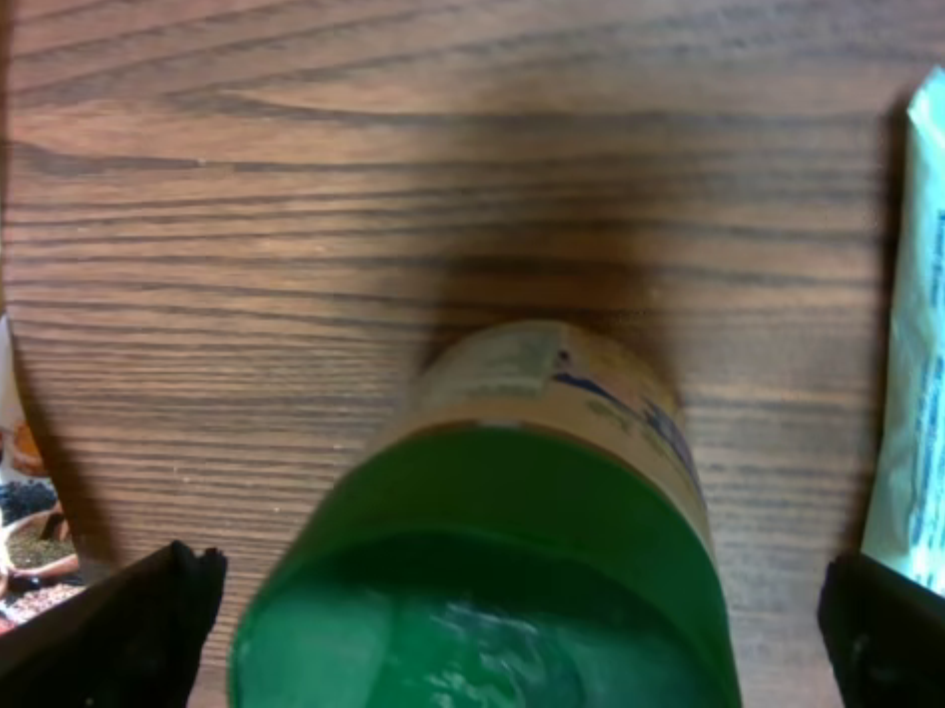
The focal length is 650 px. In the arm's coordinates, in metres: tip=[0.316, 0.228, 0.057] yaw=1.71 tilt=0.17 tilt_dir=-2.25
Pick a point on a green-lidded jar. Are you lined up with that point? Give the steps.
Green-lidded jar: at (492, 579)
Going straight down, the gripper lands at: (552, 412)
Gap right in the picture ≈ 0.000 m
Gap up in the picture ≈ 0.017 m (measured in the arm's xy plane; from this camera angle, the point appears below the landing spot)
Picture right, in the arm's axes = (cos(yaw), sin(yaw)) = (cos(1.71), sin(1.71)) = (-0.139, 0.990)
Picture up, in the arm's axes = (-sin(yaw), cos(yaw)) = (-0.990, -0.139)
Move = gap right × picture right + gap up × picture up = 0.000 × (-0.139, 0.990) + 0.017 × (-0.990, -0.139) = (-0.017, -0.002) m
New position = tip + move = (0.316, 0.228) + (-0.017, -0.002) = (0.299, 0.226) m
Distance to move = √((-0.017)² + (-0.002)²) = 0.017 m
Lined up (within 0.02 m)? 0.017 < 0.02, so yes
